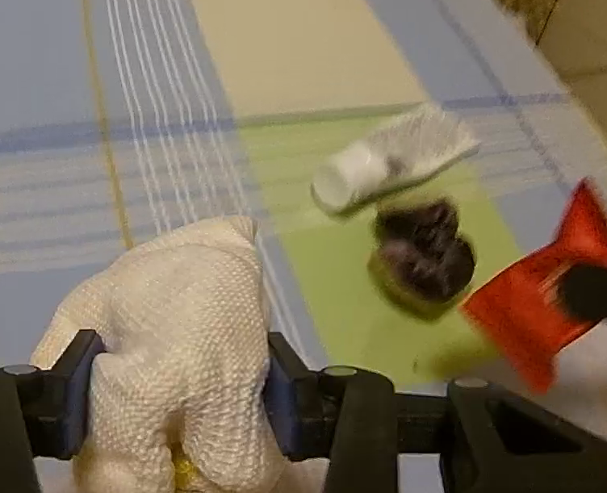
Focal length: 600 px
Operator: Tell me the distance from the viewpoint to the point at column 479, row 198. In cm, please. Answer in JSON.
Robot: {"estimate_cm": 36.1}
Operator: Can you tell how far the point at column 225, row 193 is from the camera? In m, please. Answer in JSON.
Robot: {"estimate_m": 0.308}
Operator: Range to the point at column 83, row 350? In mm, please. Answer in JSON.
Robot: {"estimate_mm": 111}
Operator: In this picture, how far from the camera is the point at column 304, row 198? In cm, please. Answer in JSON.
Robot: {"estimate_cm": 32.0}
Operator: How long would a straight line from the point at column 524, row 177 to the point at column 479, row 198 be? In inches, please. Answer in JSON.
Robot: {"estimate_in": 1.9}
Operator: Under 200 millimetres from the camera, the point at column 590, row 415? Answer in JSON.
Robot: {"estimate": false}
